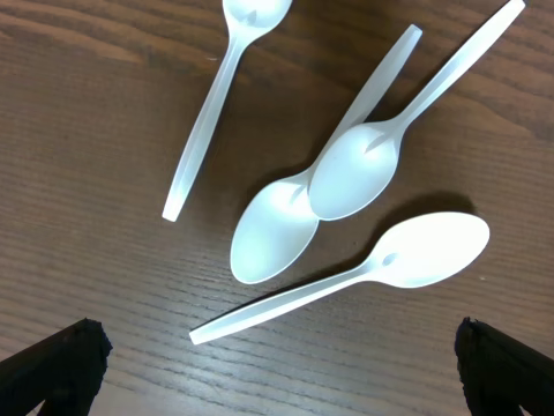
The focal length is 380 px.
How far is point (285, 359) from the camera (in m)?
0.209
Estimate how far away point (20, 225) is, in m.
0.205
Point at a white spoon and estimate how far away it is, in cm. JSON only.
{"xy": [429, 246], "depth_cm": 19.6}
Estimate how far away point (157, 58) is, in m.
0.205
